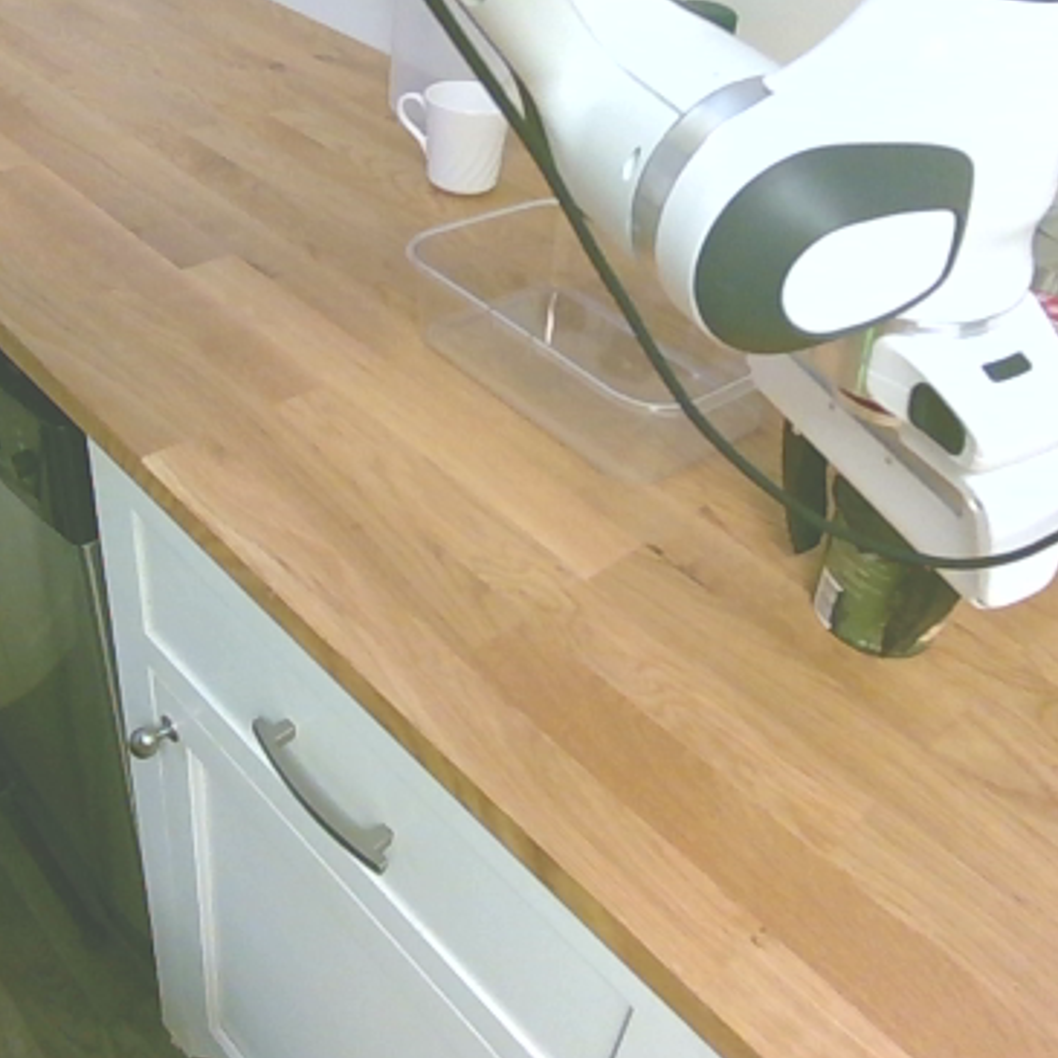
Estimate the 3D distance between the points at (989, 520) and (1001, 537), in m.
0.009
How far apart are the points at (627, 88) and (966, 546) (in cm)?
24.4
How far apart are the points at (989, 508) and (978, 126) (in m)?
0.154
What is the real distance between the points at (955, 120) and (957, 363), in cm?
10.8
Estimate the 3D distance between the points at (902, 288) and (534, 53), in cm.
16.6
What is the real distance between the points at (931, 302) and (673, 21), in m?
0.153
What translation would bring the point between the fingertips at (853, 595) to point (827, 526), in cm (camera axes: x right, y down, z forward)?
-0.8, -3.8, 2.0
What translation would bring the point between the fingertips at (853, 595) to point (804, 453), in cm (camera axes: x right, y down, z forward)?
-3.3, -7.9, -1.9
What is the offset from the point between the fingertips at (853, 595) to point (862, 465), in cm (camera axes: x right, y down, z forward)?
-2.4, -7.3, -8.3
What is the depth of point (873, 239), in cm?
39.1
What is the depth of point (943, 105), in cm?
39.1
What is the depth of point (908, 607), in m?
0.564
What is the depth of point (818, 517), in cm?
64.6
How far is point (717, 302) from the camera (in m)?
0.403
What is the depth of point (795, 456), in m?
0.625
